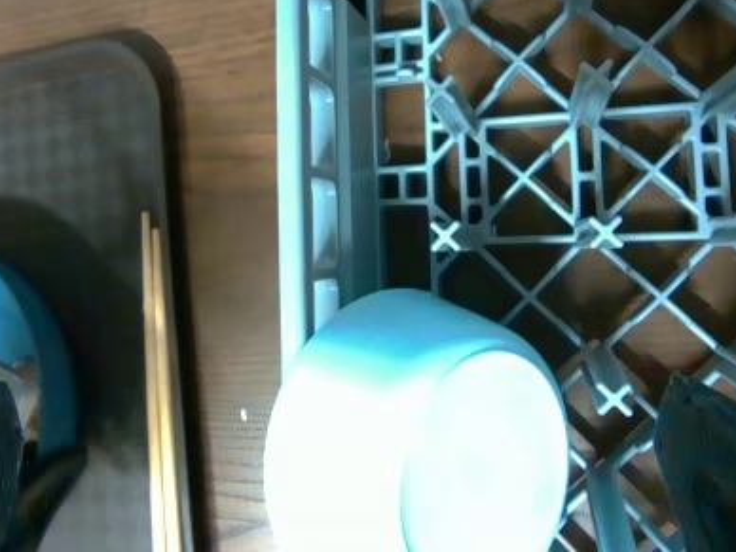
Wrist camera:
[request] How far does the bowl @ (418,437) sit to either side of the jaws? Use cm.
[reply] right by 2.3
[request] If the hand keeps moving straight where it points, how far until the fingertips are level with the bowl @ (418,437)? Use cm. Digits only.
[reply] 7.0
